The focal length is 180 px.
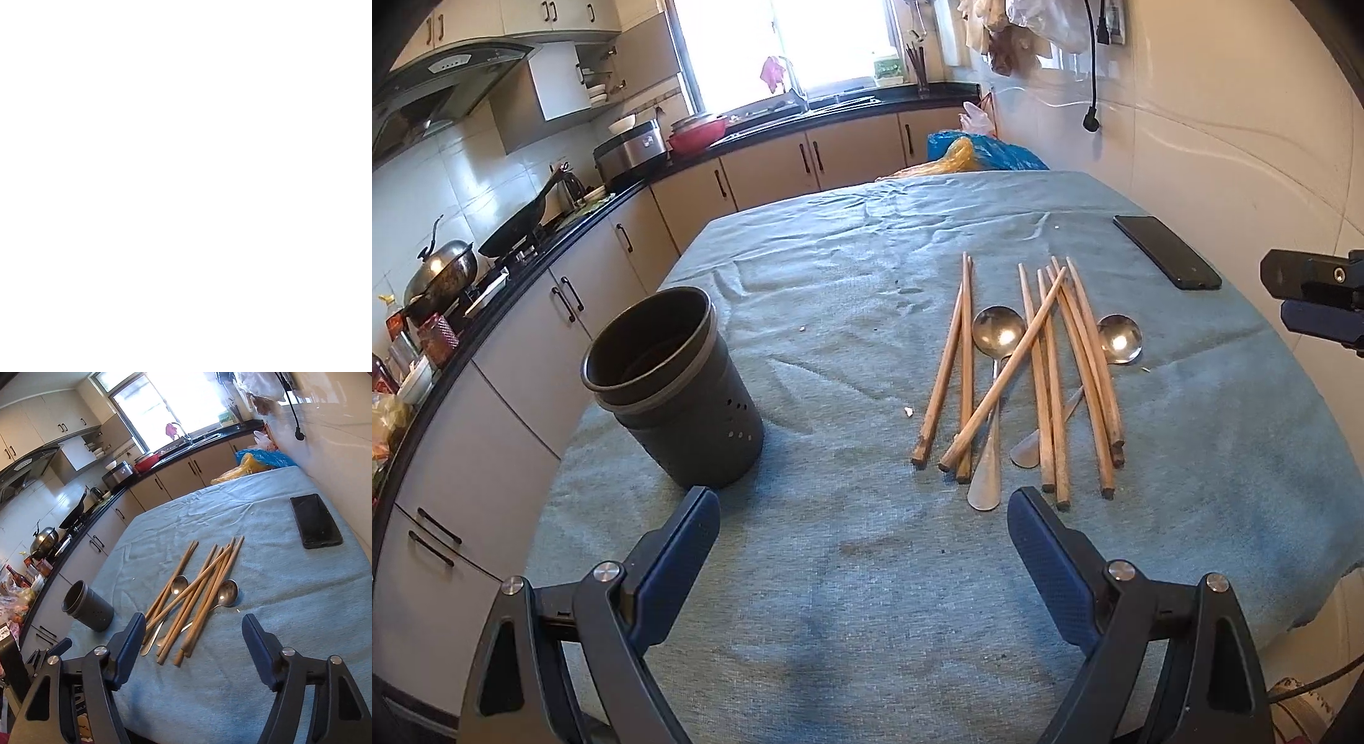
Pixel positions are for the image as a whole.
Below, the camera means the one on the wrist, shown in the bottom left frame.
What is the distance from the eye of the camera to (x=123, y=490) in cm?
161.0

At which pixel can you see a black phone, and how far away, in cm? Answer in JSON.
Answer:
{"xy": [315, 521], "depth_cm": 25.7}

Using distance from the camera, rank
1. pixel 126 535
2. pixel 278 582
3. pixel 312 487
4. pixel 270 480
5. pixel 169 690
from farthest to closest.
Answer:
pixel 126 535 → pixel 270 480 → pixel 312 487 → pixel 278 582 → pixel 169 690

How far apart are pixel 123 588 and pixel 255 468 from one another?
0.850 meters

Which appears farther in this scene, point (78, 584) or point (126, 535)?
point (126, 535)

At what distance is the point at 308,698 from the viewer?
0.337ft

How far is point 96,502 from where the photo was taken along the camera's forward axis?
1.809m

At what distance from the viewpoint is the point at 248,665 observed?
0.170 meters

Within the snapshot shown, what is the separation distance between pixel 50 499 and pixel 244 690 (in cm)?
205.4

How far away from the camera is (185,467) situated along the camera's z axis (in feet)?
4.715

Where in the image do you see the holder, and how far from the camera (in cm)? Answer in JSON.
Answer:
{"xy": [88, 605], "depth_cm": 31.0}

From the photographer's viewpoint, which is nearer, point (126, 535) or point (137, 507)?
point (126, 535)

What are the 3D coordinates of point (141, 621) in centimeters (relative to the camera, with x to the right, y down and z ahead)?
(-2.9, 4.1, 10.6)

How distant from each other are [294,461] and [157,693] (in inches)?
42.79

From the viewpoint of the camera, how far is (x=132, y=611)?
34.1cm

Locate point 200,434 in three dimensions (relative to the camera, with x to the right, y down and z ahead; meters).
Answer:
(0.148, -1.426, 1.652)

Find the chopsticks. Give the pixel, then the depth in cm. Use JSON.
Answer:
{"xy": [196, 595], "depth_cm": 28.5}

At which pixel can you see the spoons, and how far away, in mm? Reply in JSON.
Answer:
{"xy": [226, 591], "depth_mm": 253}

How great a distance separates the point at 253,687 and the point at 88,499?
7.289ft

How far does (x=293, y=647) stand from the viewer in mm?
155

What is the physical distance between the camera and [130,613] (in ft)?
1.115
